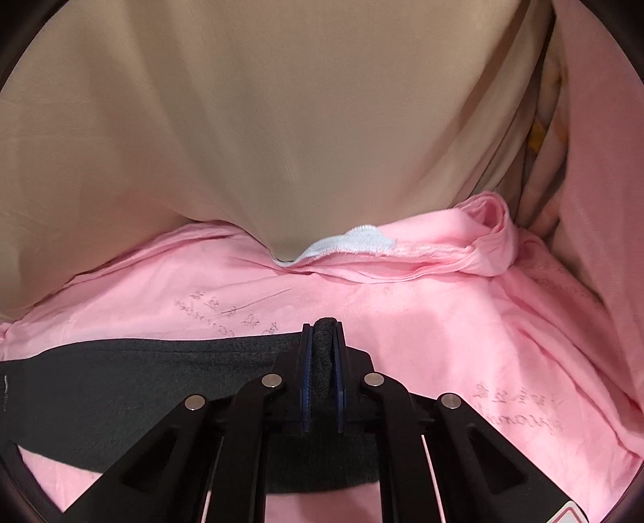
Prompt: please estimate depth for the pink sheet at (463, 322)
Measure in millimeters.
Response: 159 millimeters

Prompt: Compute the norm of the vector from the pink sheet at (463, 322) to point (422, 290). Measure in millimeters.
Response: 40 millimeters

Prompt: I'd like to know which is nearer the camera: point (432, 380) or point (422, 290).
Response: point (432, 380)

